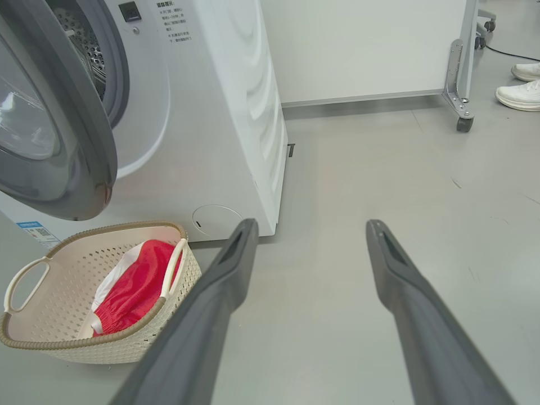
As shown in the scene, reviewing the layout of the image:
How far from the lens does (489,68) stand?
1.090 metres

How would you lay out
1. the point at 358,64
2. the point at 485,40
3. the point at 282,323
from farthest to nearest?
1. the point at 485,40
2. the point at 358,64
3. the point at 282,323

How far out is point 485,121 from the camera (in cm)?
81.5

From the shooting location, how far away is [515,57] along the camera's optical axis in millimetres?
1136

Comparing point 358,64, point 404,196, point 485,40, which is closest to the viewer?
point 404,196

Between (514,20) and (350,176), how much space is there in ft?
6.056

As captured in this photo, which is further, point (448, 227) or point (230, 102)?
point (448, 227)

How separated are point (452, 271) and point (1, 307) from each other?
0.975 m

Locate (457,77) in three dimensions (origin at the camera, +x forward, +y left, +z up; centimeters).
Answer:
(82.8, -60.3, 40.4)

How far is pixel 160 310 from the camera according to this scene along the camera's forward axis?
40.0cm

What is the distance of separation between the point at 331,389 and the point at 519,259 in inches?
16.61

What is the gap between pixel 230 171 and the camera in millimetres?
491

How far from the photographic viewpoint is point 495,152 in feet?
2.291

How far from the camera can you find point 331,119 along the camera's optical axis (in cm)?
100.5

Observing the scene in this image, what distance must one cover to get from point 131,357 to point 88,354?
60 millimetres

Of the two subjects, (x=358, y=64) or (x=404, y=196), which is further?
(x=358, y=64)

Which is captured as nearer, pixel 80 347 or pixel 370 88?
pixel 80 347

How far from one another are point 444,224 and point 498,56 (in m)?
1.181

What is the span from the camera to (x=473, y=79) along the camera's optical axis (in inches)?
41.04

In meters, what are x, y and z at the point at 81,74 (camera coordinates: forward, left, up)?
(0.277, 0.179, 0.122)

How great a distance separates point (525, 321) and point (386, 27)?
806 mm

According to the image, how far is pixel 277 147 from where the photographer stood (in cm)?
72.9

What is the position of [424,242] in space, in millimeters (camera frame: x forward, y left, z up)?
(545, -319, -84)
